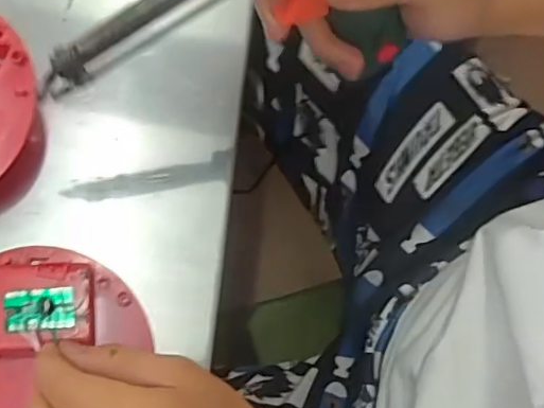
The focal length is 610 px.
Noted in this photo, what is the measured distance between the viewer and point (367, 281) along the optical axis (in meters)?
0.54

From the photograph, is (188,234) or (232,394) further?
(188,234)

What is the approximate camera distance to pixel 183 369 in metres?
0.28

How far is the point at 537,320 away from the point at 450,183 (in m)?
0.21

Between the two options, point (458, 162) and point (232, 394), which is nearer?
point (232, 394)

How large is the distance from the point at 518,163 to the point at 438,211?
6.7cm

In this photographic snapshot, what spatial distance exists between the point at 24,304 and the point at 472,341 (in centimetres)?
25.3

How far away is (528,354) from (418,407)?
7.8cm

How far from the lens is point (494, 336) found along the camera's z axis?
1.208 feet

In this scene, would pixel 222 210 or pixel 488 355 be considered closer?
pixel 488 355

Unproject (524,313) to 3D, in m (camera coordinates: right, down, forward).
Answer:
(0.125, 0.058, 0.333)

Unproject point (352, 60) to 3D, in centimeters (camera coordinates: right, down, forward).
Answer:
(3.9, -7.3, 34.7)

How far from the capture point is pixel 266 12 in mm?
321

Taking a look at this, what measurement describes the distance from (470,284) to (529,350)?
0.228 feet

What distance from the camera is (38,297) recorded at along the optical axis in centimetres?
29.4

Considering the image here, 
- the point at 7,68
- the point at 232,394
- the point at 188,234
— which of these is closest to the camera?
the point at 232,394

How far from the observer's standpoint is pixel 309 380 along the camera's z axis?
50.2 cm

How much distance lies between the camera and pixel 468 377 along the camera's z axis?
362mm

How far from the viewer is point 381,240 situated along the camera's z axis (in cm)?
54.3

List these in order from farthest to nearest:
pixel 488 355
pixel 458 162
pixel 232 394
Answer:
pixel 458 162 > pixel 488 355 > pixel 232 394

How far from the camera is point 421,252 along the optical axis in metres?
0.52

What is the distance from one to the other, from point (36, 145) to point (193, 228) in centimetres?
14.0

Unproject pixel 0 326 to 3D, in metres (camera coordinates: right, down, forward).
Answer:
(-0.139, 0.062, 0.287)
